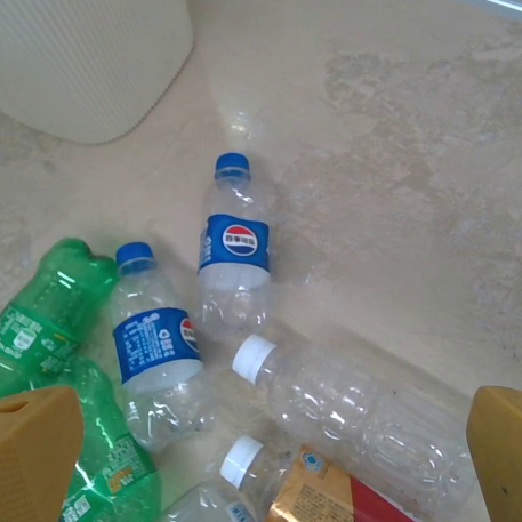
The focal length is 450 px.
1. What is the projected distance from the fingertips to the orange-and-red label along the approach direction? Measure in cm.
9.9
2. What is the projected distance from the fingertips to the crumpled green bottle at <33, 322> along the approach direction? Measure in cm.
19.2
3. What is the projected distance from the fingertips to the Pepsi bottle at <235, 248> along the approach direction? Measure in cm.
22.8
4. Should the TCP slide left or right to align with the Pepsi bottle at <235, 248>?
left
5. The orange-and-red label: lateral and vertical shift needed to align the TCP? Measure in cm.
2.0 right, 17.5 down
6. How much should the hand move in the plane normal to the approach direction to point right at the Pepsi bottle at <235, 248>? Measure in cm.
2.9 left, 8.0 down
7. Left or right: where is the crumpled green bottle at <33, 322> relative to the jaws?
left
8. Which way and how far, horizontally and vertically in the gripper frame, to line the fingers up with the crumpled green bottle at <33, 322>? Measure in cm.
17.4 left, 12.3 down
